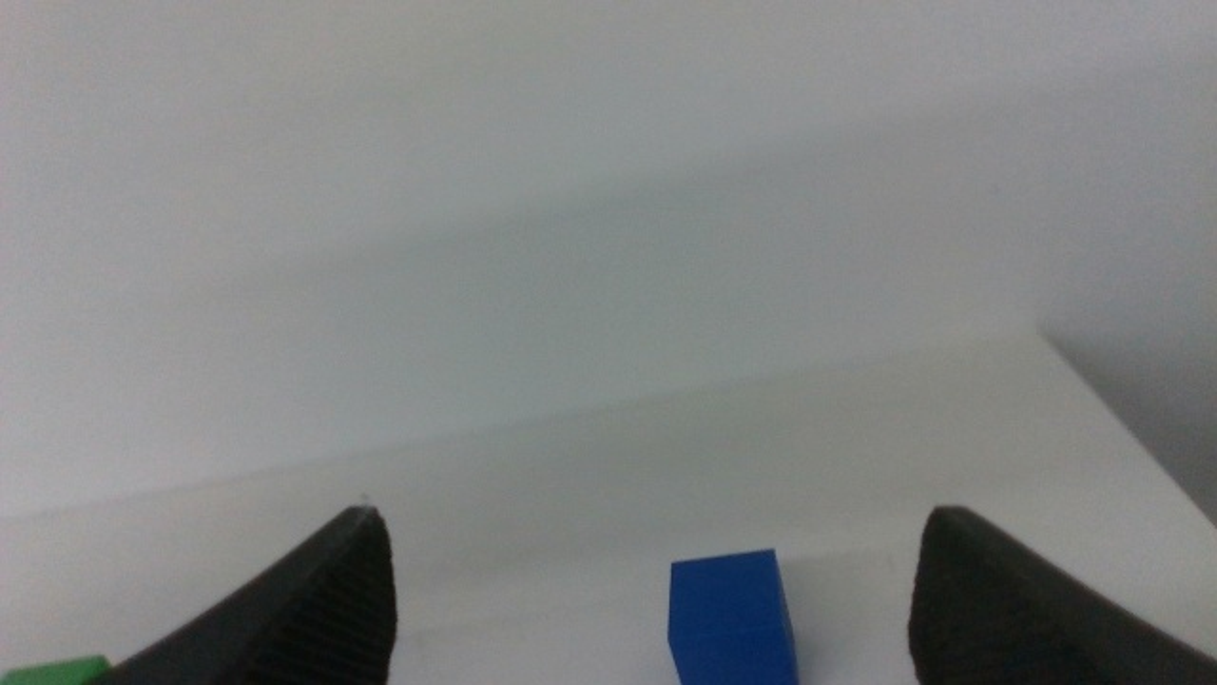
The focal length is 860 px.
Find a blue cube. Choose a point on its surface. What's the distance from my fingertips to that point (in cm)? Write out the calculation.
Where the fingertips would meet: pixel (656, 570), depth ≈ 11.9 cm
Blue cube: pixel (733, 619), depth ≈ 35.7 cm
Forward = object depth − fingertip depth = 35.7 − 11.9 = 23.8 cm
Right of the fingertips ≈ 4.5 cm
Down from the fingertips ≈ 8.4 cm
Distance = √(forward² + right² + down²) = √(23.8² + 4.5² + 8.4²) = 25.6 cm
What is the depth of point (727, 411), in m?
0.603
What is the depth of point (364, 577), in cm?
10.5
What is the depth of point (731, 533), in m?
0.489
